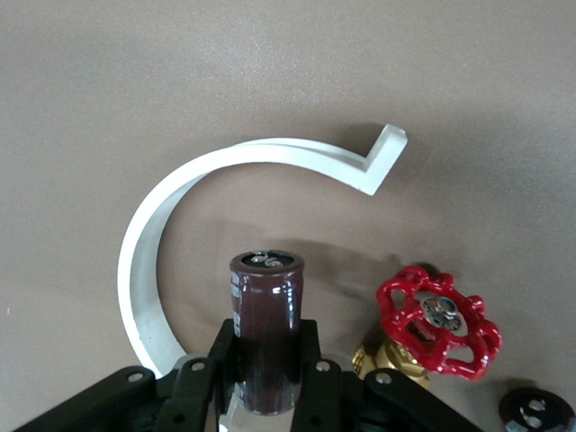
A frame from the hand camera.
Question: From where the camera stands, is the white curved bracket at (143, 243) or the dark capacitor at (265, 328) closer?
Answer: The dark capacitor.

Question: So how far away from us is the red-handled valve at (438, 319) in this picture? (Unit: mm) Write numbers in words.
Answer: One hundred forty millimetres.

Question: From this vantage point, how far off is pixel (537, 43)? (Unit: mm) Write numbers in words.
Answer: One hundred thirty-six millimetres.

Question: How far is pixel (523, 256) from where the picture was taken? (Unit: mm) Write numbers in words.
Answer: One hundred fifty-nine millimetres.

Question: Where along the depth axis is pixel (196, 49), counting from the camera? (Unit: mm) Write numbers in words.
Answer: One hundred fifty-nine millimetres.

